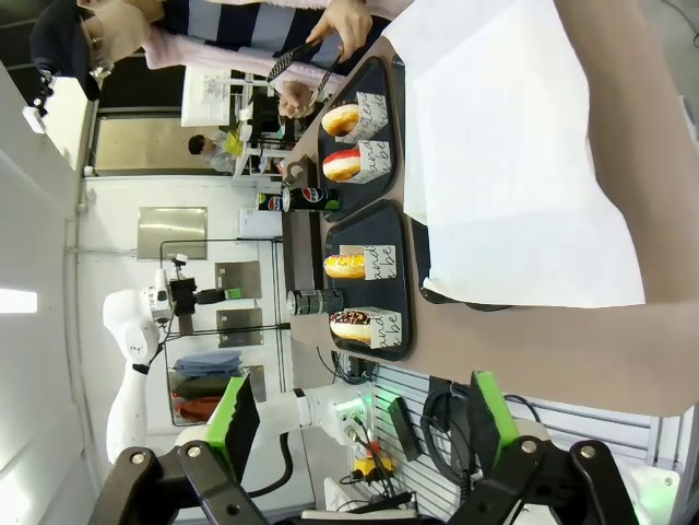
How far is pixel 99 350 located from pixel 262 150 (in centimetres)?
251.7

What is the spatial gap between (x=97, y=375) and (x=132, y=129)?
2519 mm

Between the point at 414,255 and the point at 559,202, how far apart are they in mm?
281

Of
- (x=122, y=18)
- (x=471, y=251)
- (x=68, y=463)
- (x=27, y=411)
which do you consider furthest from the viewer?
(x=68, y=463)

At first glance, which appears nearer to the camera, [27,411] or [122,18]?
[122,18]

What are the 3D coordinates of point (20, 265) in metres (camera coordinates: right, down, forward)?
(-2.337, -0.036, 2.102)

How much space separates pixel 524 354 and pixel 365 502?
83.8 centimetres

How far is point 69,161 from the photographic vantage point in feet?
9.921

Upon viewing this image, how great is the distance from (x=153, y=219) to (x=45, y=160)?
1325mm

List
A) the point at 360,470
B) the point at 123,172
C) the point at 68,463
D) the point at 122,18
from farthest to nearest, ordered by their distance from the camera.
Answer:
the point at 123,172 → the point at 68,463 → the point at 360,470 → the point at 122,18

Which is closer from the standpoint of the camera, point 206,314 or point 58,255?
point 58,255

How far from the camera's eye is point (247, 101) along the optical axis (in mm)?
2594

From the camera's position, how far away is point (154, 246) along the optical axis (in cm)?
357.3

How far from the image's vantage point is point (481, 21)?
380 millimetres

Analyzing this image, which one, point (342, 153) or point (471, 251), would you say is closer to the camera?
point (471, 251)

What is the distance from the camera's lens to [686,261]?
22.3cm

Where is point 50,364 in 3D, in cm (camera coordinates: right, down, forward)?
(-239.0, 75.2, 245.0)

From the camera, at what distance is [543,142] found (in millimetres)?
319

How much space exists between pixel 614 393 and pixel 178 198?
3.990 m

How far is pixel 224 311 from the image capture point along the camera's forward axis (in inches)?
153.61

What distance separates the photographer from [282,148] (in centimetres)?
304.4

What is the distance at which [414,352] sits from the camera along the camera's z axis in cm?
59.1

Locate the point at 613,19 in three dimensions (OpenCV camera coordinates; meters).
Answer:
(0.237, -0.226, 0.246)
